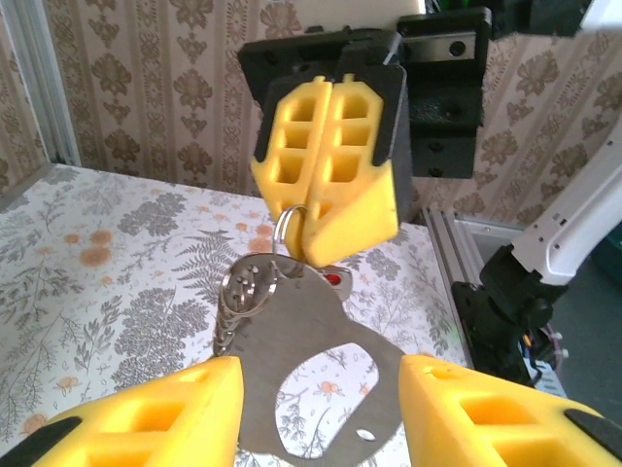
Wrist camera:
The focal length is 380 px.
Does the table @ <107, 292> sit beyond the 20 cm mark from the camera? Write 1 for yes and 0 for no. 1
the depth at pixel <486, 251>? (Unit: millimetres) approx. 722 mm
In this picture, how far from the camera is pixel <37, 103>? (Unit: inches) approx. 26.0 in
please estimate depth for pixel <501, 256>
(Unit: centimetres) approx. 47.6 cm
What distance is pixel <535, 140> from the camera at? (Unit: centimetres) approx. 68.3 cm
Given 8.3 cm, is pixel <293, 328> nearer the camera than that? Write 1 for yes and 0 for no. 0
